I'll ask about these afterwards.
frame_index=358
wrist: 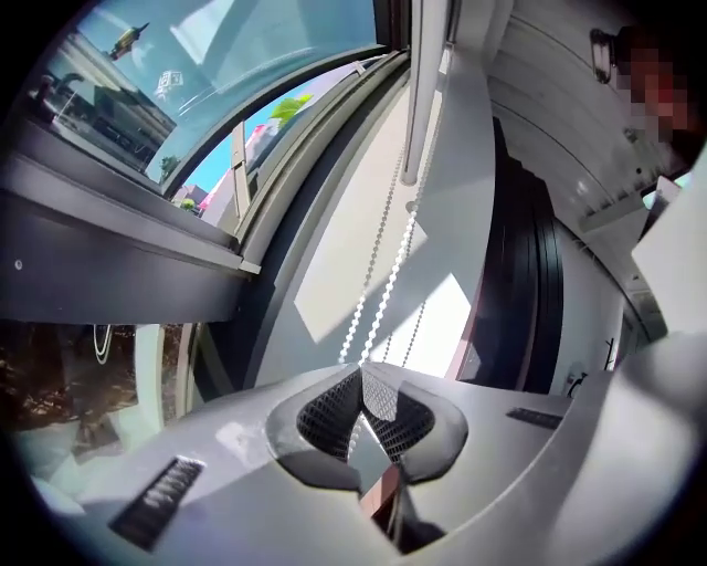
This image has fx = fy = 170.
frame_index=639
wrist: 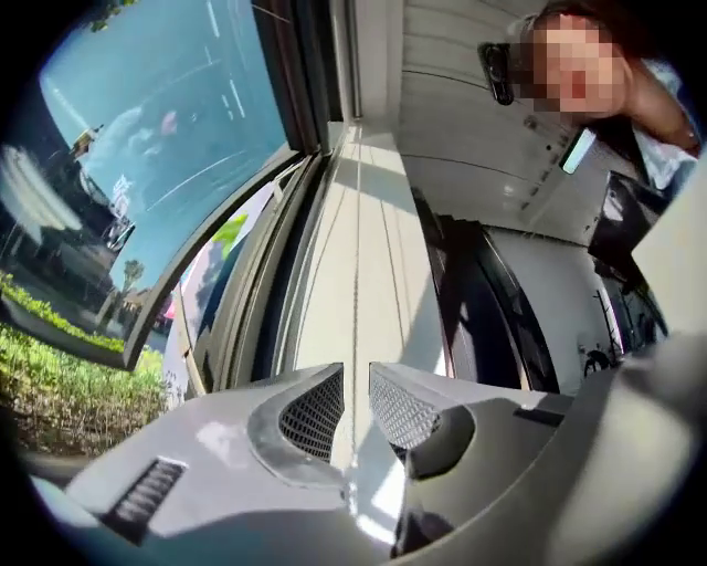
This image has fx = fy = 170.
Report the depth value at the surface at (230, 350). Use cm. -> 18.0 cm
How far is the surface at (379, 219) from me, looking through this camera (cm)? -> 37.4 cm
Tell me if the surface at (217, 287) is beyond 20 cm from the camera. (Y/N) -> Y
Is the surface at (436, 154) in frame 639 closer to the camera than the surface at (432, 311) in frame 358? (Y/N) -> N
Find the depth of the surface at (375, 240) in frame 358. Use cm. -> 22.6 cm
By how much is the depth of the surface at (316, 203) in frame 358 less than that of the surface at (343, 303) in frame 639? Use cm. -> 6.6 cm
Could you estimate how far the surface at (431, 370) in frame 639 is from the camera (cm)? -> 22.0 cm
